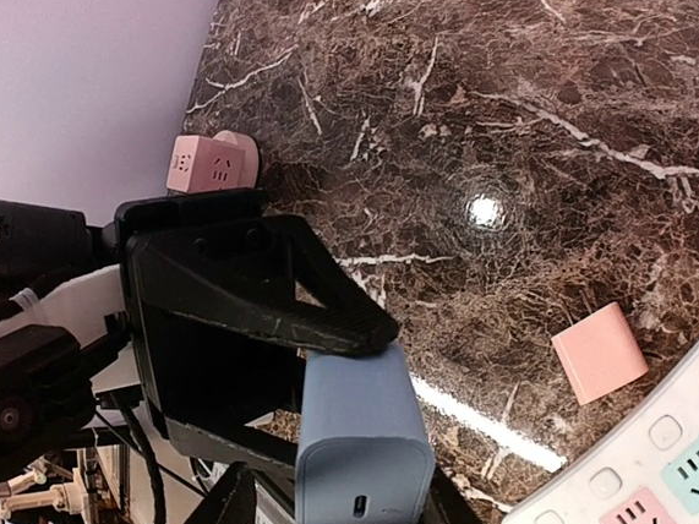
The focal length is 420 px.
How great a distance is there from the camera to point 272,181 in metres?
0.438

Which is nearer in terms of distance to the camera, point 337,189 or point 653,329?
point 653,329

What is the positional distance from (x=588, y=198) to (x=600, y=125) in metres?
0.047

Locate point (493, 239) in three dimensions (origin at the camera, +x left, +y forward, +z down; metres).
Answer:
(-0.095, 0.265, -0.015)

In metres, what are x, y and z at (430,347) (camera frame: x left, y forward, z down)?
(-0.058, 0.292, 0.060)

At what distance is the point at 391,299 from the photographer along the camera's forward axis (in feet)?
1.049

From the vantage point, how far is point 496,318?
0.850ft

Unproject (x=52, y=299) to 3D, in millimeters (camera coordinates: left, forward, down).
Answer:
(105, 123, 13)

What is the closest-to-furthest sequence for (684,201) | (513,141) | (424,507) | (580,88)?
(424,507) → (684,201) → (580,88) → (513,141)

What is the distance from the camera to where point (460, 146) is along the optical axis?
0.286m

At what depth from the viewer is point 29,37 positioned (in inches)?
17.98

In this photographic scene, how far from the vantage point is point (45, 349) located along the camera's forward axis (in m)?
0.099

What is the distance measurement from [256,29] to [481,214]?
423mm

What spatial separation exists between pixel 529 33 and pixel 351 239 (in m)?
0.216

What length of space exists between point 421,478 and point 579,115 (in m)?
0.239

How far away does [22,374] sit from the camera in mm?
91

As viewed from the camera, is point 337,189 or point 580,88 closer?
point 580,88

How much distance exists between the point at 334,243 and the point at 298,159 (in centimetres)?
10.5

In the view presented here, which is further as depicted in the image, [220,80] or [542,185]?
[220,80]

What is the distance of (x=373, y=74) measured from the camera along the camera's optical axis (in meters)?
0.348

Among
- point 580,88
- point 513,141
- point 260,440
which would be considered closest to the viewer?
point 260,440

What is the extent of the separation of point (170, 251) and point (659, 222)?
0.239 m

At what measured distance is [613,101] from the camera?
8.24 inches
